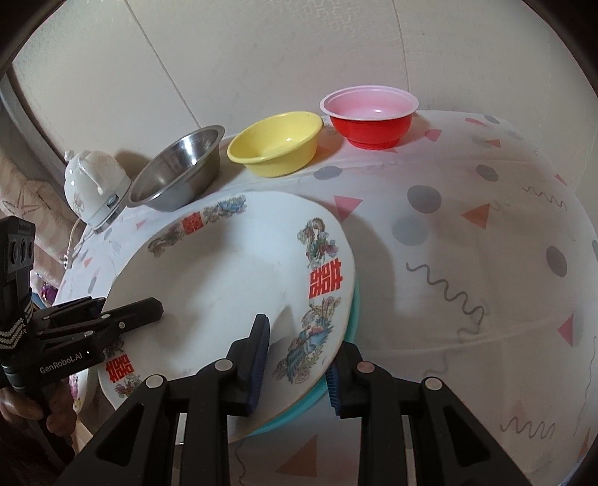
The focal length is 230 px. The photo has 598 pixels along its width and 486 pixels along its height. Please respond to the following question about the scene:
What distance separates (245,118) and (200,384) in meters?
0.422

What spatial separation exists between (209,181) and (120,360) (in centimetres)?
23.9

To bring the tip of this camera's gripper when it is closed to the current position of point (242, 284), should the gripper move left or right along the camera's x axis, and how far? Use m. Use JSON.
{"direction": "left", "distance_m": 0.041}

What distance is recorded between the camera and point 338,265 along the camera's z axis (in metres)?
0.119

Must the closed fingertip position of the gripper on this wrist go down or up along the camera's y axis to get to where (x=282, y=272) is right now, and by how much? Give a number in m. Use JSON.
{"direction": "up", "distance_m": 0.028}

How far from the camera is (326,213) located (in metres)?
0.144

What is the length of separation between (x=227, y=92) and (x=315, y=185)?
0.274 meters

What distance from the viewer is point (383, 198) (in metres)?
0.187

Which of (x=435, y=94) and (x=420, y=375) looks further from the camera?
(x=435, y=94)

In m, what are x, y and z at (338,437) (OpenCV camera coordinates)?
(0.027, 0.105, 0.106)

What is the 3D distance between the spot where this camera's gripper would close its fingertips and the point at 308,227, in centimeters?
6.4

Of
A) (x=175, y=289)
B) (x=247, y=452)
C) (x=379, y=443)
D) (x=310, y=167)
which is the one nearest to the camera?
(x=379, y=443)

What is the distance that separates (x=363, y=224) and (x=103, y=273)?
0.377 m

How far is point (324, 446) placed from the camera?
0.343ft

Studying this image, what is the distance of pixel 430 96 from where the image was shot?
0.884ft

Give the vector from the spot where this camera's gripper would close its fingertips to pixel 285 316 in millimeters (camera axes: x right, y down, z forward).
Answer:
(-6, -3, 8)

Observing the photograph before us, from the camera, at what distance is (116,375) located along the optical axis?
0.381 ft

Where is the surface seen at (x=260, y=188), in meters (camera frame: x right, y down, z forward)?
(-0.037, -0.080, 0.245)

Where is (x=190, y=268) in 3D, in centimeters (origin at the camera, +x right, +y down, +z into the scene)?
(-9.2, 0.7, 19.1)

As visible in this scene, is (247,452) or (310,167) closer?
(247,452)

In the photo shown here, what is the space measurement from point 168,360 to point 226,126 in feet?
1.316

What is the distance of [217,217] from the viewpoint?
0.643 feet

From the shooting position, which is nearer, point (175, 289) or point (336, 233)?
point (336, 233)

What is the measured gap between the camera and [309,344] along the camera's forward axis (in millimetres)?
99

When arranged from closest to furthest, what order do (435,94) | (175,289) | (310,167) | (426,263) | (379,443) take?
(379,443) → (426,263) → (175,289) → (310,167) → (435,94)

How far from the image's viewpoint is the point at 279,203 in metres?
0.174

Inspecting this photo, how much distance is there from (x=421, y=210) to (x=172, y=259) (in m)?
0.223
